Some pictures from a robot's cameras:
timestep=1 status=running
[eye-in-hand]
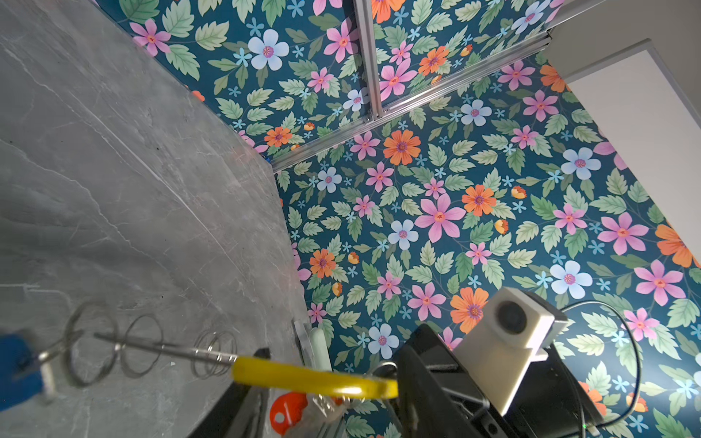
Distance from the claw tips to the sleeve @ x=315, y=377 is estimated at 25 millimeters.
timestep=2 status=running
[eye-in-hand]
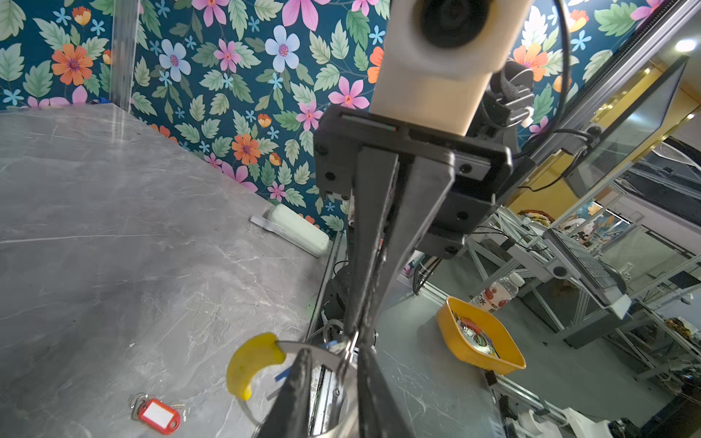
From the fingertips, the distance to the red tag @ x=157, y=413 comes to 336 millimeters.
